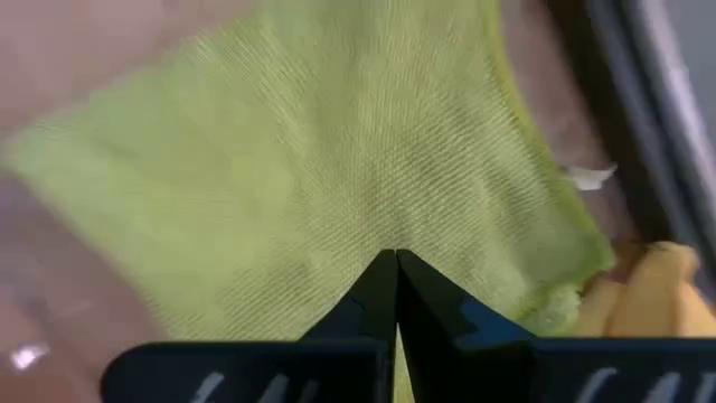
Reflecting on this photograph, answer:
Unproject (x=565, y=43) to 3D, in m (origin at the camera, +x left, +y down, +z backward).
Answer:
(-0.081, -0.064, -0.144)

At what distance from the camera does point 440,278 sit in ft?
0.276

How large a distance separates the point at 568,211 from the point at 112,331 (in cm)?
19.6

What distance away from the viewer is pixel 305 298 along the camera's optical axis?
0.495ft

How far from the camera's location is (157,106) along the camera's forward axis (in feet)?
0.440

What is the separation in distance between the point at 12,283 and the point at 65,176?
4.6 centimetres

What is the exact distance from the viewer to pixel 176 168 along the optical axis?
0.138 metres

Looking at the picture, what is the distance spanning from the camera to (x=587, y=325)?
0.152 metres

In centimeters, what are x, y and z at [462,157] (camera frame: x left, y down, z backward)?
(-4.0, -1.8, -14.4)

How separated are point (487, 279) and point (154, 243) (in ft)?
0.452

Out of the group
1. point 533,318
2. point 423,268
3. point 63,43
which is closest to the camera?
point 423,268

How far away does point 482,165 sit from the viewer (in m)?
0.145

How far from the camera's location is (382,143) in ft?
0.470

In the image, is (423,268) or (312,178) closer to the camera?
(423,268)

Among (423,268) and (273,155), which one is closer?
(423,268)

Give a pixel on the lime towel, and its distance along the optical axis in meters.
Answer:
(336, 146), 0.143 meters

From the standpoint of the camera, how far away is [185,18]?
0.430 ft

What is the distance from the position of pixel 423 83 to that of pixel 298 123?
5.1 cm
